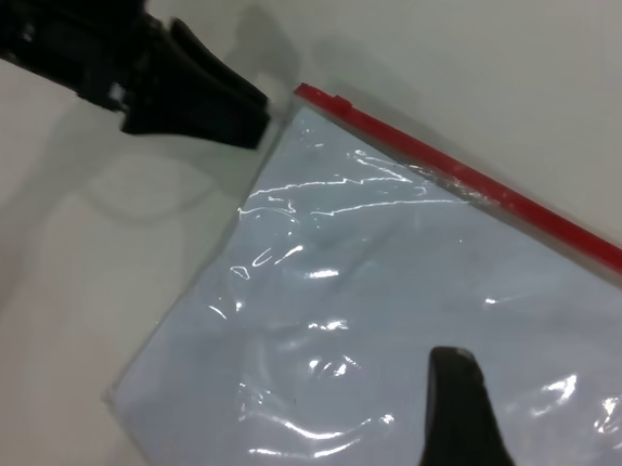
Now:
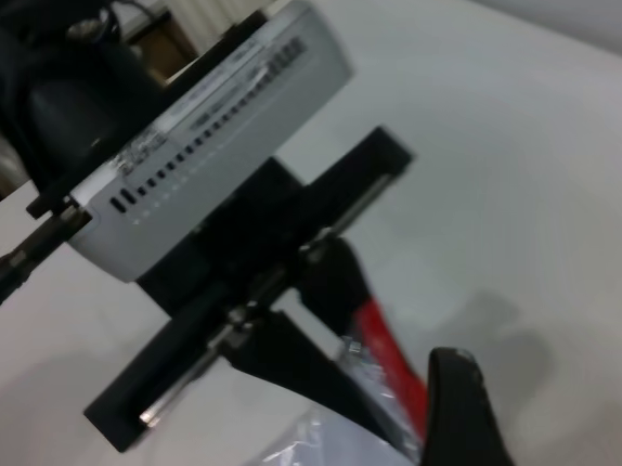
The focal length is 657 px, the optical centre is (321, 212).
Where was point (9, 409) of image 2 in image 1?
out of view
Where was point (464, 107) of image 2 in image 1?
out of view
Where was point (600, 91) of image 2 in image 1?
out of view
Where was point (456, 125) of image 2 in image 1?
out of view
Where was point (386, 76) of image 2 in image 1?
out of view
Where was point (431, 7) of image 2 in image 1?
out of view
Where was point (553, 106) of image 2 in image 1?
out of view
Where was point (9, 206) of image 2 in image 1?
out of view
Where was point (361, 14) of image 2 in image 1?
out of view
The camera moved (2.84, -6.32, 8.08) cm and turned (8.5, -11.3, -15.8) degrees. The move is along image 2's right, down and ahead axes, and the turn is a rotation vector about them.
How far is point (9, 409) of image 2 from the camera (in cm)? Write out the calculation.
Same point in image 1: out of view, so can't triangulate
Estimated depth ≈ 46.3 cm
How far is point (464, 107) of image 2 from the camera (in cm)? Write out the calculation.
Same point in image 1: out of view, so can't triangulate
Estimated depth ≈ 45.2 cm
